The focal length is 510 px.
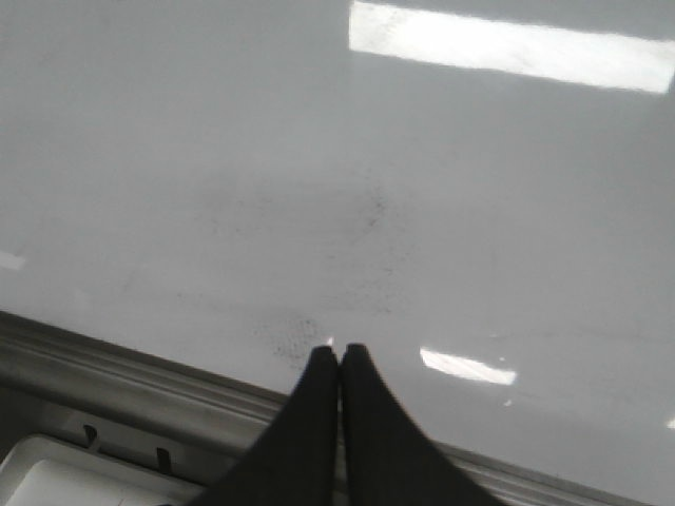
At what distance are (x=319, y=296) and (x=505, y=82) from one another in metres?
0.086

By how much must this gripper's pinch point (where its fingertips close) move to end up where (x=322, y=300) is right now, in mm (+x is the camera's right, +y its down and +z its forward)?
(-7, -14, 38)

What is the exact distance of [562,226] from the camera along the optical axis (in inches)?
6.00

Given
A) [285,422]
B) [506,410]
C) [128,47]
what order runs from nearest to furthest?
[285,422] < [506,410] < [128,47]

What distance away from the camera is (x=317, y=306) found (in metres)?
0.155

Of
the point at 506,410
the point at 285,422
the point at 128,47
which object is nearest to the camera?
the point at 285,422

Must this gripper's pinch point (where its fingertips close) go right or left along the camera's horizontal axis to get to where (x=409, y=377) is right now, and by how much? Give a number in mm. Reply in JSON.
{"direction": "right", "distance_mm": 19}

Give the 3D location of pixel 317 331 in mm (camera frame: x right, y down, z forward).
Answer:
(-7, 27, 153)

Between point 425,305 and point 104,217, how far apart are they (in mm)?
105

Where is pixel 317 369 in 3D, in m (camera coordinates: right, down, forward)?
(-0.005, 0.025, 0.103)

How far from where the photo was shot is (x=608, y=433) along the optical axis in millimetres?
145

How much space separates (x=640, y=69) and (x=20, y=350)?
20.2 centimetres

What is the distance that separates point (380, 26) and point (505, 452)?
131 mm

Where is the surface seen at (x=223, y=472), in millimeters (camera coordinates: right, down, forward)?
(-35, 68, 153)

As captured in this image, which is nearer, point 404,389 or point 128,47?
point 404,389

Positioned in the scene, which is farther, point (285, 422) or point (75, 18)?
point (75, 18)

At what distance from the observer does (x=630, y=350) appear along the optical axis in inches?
5.82

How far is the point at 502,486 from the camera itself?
0.137 m

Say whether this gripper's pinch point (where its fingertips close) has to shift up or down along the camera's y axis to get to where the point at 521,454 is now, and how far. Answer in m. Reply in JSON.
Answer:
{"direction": "down", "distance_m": 0.026}

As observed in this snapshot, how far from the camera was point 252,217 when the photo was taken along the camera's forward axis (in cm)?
16.1

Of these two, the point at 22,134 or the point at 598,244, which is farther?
the point at 22,134

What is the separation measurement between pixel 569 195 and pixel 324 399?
10.2 centimetres

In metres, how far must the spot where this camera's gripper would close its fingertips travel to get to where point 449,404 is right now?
0.043

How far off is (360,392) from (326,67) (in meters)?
0.108

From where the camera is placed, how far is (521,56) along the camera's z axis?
0.522 ft

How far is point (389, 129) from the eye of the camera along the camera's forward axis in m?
0.159

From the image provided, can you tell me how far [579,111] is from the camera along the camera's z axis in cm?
15.4
